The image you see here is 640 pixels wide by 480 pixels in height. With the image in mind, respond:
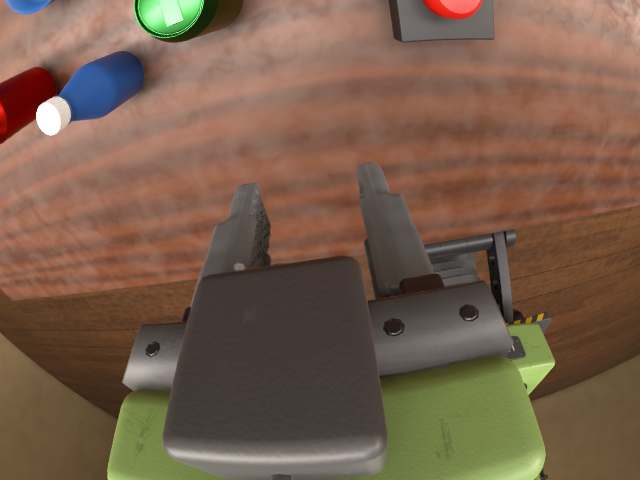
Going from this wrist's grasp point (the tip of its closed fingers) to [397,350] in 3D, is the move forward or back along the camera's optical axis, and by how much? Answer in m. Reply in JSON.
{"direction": "back", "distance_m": 0.093}

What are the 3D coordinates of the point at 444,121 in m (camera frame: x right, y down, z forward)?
(0.148, -0.140, 0.344)

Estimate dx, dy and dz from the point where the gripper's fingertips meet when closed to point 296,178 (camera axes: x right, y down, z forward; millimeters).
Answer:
(-25, -55, 238)

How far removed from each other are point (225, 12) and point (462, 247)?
0.511 m

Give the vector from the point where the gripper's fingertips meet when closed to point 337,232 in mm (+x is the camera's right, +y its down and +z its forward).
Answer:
(29, 11, 298)

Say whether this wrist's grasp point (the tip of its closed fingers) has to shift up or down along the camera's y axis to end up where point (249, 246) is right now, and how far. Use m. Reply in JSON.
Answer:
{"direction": "down", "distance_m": 0.024}

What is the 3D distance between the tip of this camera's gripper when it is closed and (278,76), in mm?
219

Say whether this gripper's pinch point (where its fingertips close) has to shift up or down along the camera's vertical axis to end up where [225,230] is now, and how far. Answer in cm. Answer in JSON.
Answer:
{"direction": "down", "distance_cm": 1.8}

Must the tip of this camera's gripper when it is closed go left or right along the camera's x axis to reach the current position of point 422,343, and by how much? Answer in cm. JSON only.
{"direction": "right", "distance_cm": 2.6}

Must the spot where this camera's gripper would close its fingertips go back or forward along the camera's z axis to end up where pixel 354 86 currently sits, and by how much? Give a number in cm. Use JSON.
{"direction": "forward", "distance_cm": 16.2}

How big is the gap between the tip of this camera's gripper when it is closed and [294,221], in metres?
0.285

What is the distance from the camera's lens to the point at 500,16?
0.832 feet

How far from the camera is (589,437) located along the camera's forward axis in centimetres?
286.6

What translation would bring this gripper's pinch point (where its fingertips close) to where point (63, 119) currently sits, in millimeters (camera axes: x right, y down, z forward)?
(-205, -77, 34)

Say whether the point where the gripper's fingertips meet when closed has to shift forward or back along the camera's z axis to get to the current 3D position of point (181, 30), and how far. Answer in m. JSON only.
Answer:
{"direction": "forward", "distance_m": 0.020}

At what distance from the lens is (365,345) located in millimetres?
43

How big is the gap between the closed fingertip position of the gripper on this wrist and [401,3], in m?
0.219

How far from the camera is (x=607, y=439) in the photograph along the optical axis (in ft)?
8.874

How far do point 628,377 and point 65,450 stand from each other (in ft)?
27.933

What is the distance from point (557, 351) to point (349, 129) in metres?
3.459
